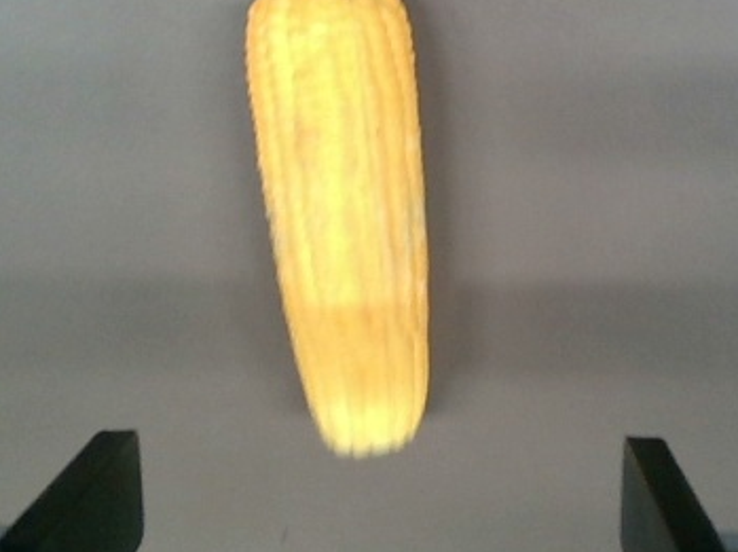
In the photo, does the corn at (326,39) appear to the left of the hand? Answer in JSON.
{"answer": true}

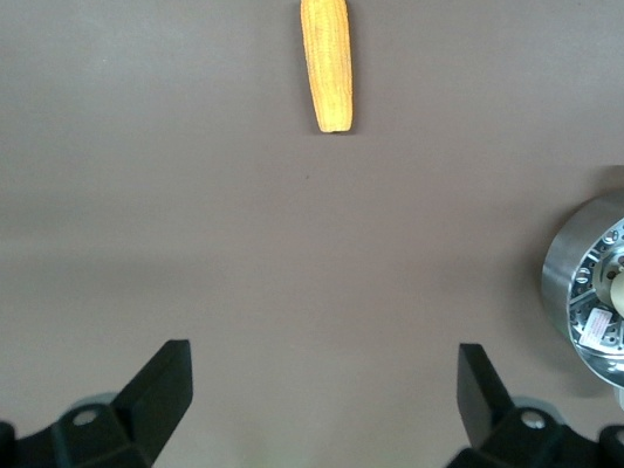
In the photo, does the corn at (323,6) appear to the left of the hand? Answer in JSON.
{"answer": true}

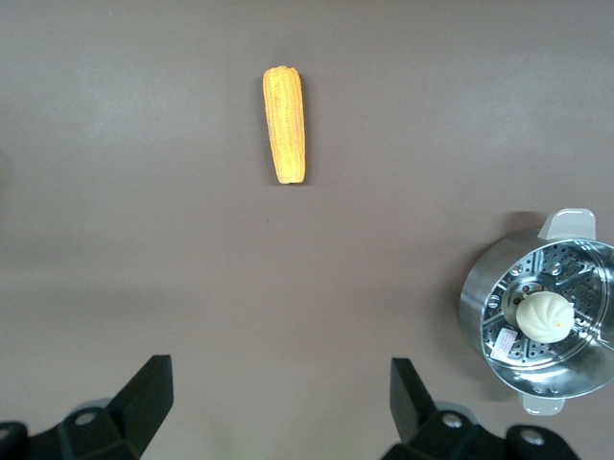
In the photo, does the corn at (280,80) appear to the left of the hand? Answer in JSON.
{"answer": true}

